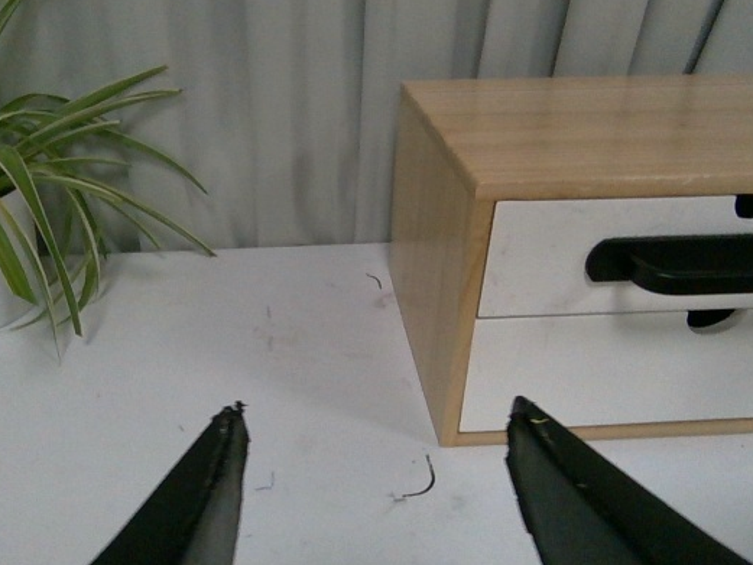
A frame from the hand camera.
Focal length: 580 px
fingertip-to-drawer near column 539, row 256 lateral offset:
0.126 m right.
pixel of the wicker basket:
Can't see any wicker basket.
